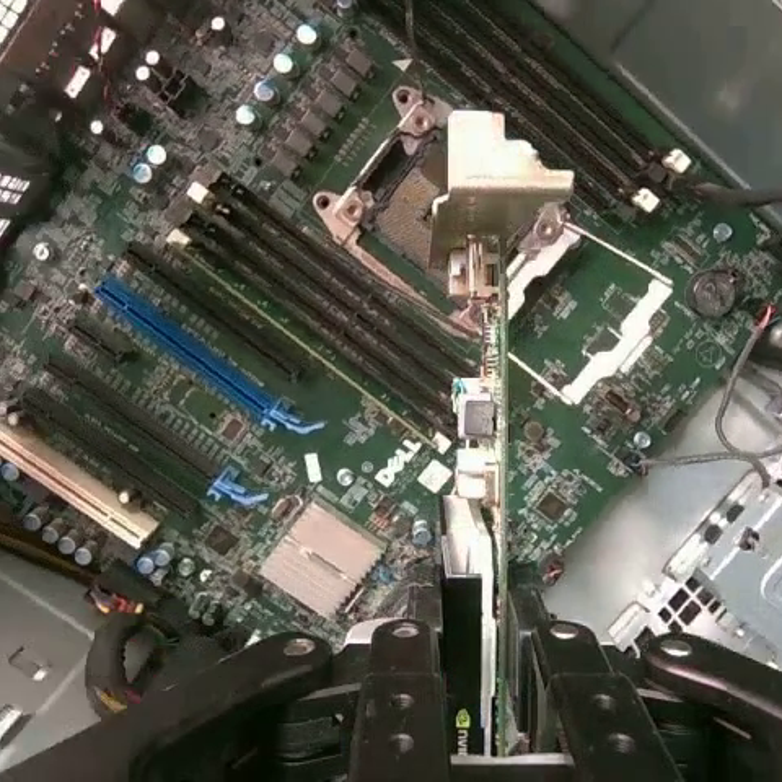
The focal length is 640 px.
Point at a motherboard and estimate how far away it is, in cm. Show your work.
Position in the image: (206, 386)
Edge pixels: (69, 156), (642, 475)
Size in the image = sqrt((642 - 69)**2 + (475 - 156)**2) = 656 px
True size ~ 28.8 cm
Depth = focal length * true size / size in the image = 640 * 28.8 / 656 = 28.1 cm
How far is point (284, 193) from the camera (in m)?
0.277
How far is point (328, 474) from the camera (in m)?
0.300
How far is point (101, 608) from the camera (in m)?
0.276
